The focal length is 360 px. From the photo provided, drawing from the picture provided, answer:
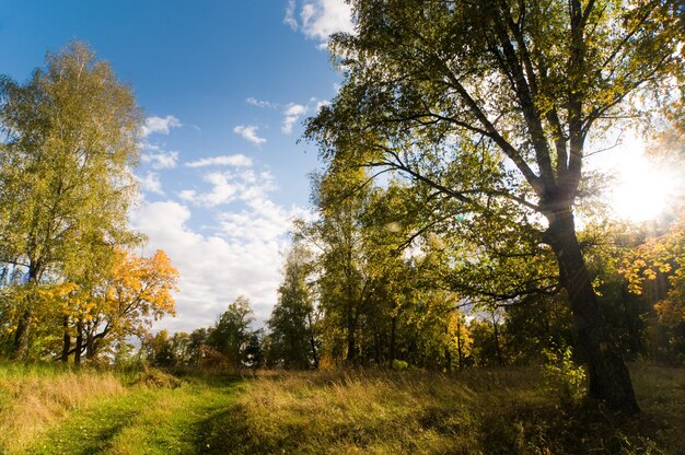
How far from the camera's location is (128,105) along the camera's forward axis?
19078mm

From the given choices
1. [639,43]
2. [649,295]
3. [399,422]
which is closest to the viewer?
[639,43]

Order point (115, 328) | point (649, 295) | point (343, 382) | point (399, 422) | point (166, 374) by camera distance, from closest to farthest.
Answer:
point (399, 422) → point (343, 382) → point (166, 374) → point (115, 328) → point (649, 295)

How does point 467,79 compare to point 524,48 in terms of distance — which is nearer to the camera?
point 524,48

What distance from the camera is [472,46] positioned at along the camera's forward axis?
8.12 m

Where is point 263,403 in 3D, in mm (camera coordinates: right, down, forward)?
(-2188, 4844, 9805)

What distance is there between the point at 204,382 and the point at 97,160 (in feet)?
39.6

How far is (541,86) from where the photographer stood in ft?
22.1

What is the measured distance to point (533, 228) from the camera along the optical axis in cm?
789

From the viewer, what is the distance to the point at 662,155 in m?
11.0

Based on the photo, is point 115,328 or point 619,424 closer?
point 619,424

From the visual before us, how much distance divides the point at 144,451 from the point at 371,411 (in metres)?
4.89

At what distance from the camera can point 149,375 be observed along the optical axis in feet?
50.7

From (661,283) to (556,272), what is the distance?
30.2 metres

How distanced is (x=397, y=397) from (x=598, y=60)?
929cm

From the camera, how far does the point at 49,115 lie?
1638 cm

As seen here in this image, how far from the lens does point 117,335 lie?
25062mm

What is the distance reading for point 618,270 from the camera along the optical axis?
904 centimetres

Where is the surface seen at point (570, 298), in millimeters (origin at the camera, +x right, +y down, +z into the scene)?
(4906, 1518, 7645)

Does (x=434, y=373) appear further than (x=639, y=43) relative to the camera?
Yes

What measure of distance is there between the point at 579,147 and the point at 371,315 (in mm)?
21364

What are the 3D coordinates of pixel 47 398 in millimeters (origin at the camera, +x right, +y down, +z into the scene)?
(-8217, 4772, 9906)

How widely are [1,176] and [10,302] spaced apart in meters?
5.00
